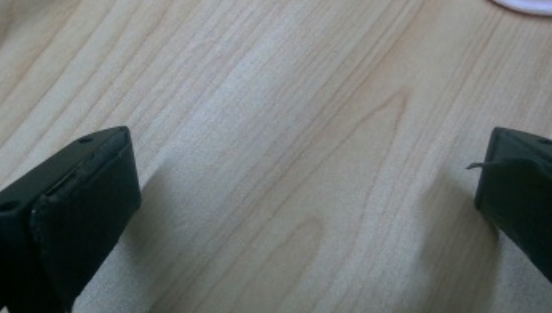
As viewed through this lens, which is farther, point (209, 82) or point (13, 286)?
point (209, 82)

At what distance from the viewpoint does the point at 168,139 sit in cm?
10.2

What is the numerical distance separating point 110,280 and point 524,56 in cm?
14.2

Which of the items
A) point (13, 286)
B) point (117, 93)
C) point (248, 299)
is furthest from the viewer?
point (117, 93)

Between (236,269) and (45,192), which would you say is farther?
(236,269)

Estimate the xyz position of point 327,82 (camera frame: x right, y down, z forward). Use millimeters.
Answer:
(16, -24, 109)

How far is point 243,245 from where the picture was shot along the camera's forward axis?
9.1cm

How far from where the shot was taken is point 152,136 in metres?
0.103

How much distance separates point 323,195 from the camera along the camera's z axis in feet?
0.315

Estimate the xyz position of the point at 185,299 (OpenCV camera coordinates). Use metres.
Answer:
(-0.022, 0.035, 0.087)

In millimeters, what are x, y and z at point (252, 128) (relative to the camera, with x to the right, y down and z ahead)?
(-7, -8, 103)

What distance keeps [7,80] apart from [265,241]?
97 millimetres

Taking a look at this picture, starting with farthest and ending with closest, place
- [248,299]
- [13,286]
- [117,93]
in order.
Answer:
[117,93] > [248,299] > [13,286]

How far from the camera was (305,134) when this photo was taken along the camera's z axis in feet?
0.336

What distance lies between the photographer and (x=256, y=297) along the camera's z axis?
0.285 ft

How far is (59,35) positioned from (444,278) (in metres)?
0.140

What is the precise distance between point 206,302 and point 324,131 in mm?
56

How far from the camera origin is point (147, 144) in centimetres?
10.2

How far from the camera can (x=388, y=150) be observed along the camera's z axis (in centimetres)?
10.0

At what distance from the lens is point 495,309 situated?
0.085 metres

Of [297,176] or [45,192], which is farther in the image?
[297,176]

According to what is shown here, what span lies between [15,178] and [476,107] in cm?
13.8

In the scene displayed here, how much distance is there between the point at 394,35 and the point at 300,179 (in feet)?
0.199
